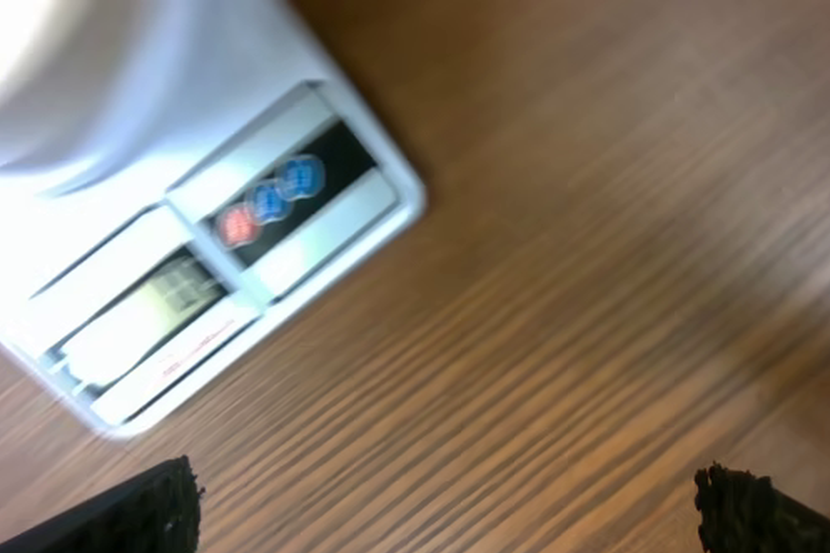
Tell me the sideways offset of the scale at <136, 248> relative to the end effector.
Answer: left 11.6 centimeters
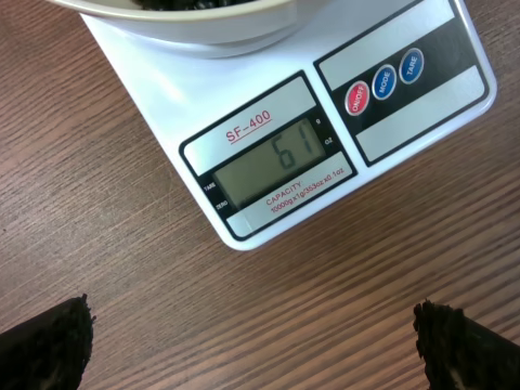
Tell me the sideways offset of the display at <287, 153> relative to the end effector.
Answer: right 1.2 centimeters
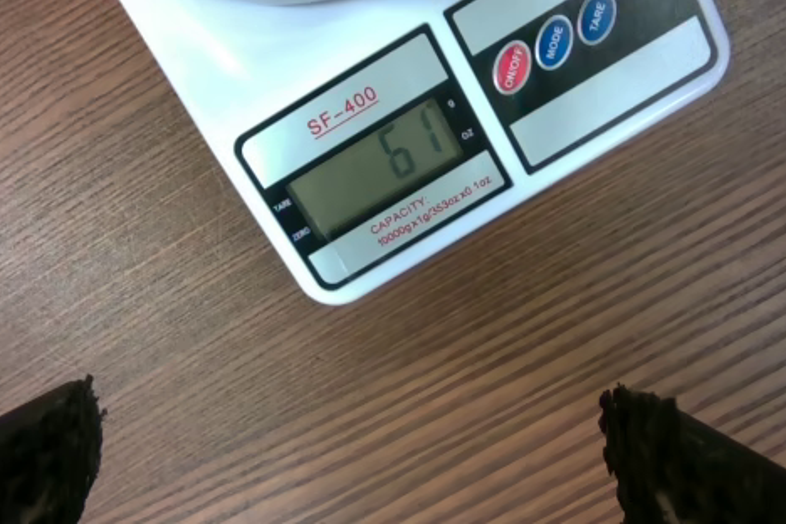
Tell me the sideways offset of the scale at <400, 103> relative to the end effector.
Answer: right 1.1 centimeters
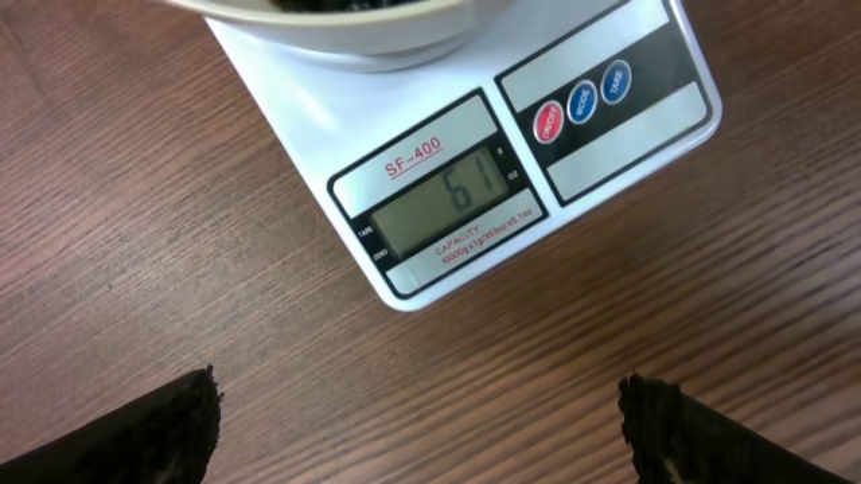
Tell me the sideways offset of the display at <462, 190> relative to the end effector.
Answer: right 1.2 centimeters
